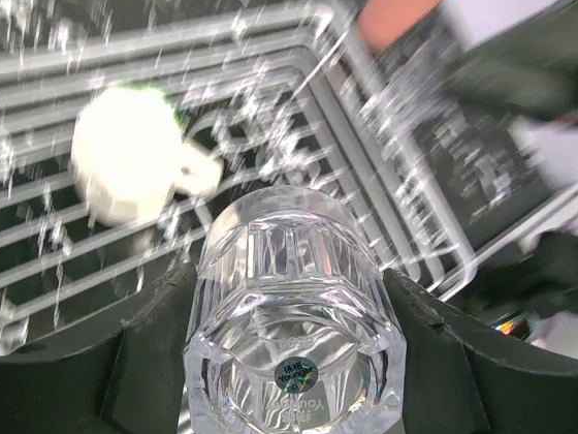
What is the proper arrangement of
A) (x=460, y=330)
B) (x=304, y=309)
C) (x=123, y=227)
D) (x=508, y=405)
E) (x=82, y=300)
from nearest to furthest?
1. (x=508, y=405)
2. (x=460, y=330)
3. (x=304, y=309)
4. (x=82, y=300)
5. (x=123, y=227)

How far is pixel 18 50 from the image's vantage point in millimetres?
393

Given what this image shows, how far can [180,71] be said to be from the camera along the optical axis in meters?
0.451

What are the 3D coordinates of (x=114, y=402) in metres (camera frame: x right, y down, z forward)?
(-0.035, 0.037, 0.080)

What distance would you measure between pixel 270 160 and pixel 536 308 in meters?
0.340

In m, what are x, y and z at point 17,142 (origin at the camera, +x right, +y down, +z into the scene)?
(-0.247, -0.068, 0.370)

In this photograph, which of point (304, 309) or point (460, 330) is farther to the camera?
point (304, 309)

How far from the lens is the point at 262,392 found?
0.390ft

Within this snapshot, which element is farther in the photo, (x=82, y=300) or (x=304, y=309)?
(x=82, y=300)

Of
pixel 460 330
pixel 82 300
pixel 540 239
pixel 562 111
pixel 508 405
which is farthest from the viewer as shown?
pixel 540 239

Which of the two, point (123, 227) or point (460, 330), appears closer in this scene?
point (460, 330)

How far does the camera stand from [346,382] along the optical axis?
119 mm

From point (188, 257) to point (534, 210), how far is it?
1.759 feet

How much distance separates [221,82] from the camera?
46.6cm

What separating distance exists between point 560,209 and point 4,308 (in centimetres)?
74.8

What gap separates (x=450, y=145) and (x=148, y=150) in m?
0.456

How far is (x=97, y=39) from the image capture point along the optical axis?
1.397 ft

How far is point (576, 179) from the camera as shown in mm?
679

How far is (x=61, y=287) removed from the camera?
35.1cm

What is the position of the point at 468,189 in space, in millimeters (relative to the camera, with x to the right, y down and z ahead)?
(258, -39, 571)

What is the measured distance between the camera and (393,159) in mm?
533

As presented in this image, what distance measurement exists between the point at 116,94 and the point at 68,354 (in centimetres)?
24.3

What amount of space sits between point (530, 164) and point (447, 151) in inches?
6.94
